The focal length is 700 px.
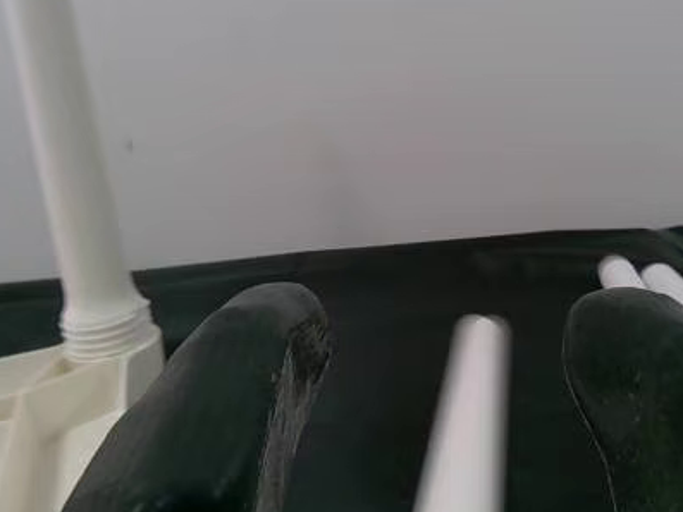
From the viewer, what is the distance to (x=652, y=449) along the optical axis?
72 mm

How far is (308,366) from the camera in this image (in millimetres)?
85

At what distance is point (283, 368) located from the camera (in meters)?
0.07

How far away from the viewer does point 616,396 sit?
0.257 feet

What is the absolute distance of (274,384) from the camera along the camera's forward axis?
0.07 meters

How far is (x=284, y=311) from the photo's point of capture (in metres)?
0.08

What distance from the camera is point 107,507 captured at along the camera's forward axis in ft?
0.19

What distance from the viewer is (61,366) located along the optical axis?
0.37 meters

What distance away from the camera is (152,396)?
0.226 feet
